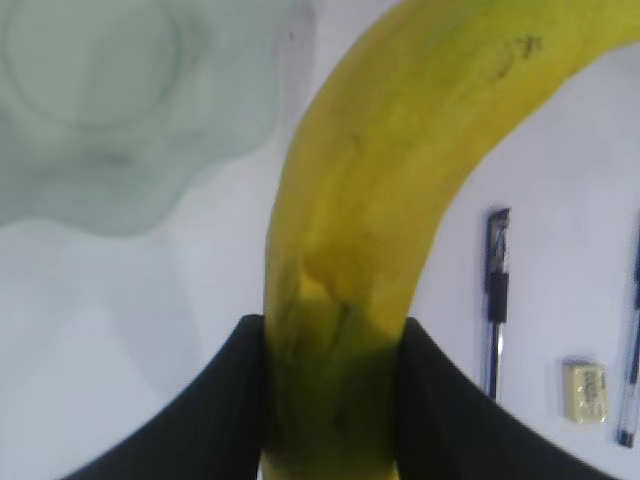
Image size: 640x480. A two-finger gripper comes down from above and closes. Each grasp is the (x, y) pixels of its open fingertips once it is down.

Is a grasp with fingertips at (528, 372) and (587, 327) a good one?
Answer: No

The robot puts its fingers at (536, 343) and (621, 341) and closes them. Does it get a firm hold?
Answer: No

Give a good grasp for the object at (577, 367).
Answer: [[550, 395], [615, 388]]

